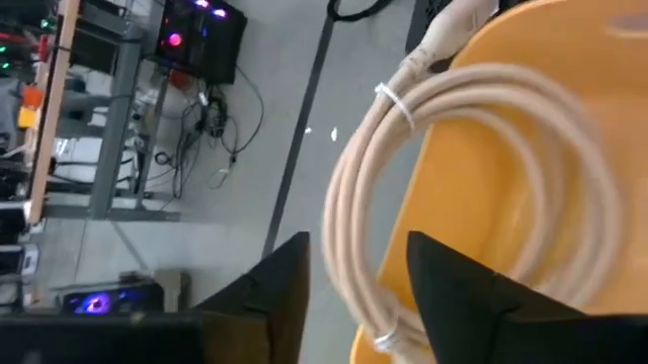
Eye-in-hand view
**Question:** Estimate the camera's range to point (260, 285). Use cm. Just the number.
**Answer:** 6.9

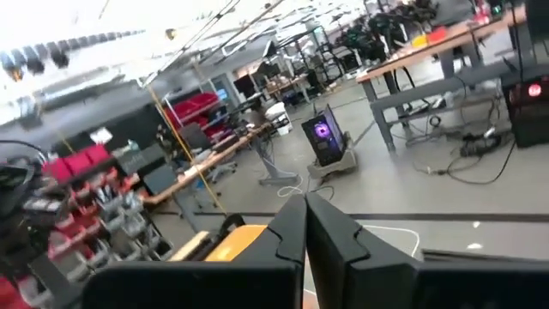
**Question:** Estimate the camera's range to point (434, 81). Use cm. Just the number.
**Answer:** 235.9

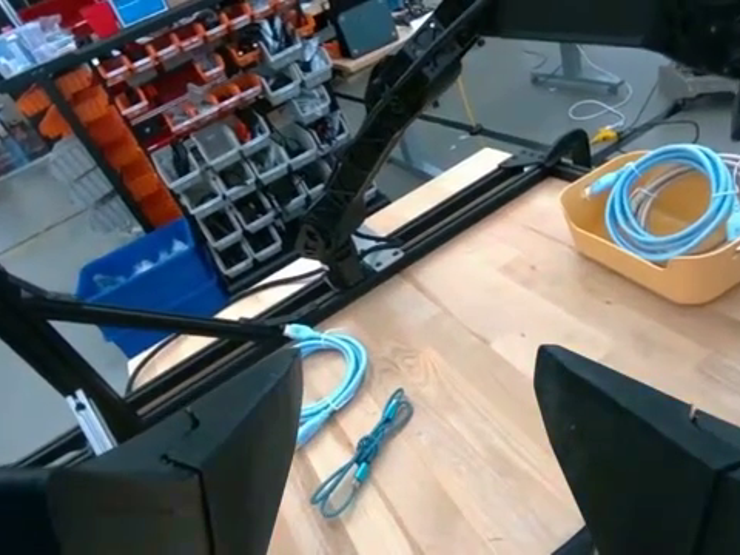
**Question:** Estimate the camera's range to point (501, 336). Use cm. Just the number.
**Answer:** 57.4

